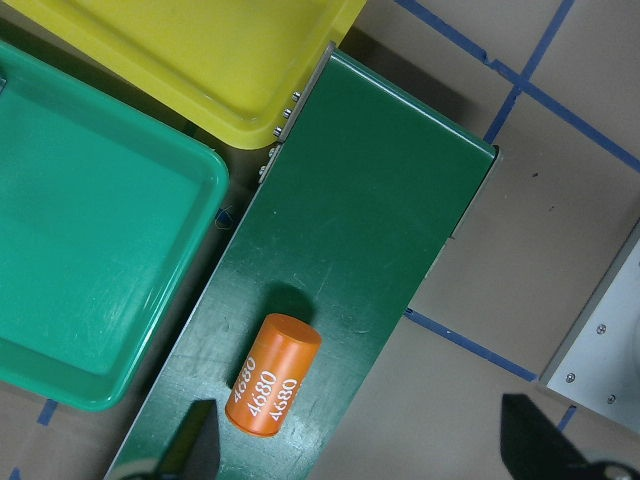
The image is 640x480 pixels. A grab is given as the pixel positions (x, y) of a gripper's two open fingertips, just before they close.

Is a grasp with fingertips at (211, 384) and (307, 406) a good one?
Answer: Yes

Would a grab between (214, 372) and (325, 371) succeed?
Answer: Yes

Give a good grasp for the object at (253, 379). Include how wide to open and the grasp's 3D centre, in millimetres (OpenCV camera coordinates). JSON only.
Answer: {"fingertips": [[230, 357], [310, 386]], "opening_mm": 69, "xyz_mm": [-43, 107, 366]}

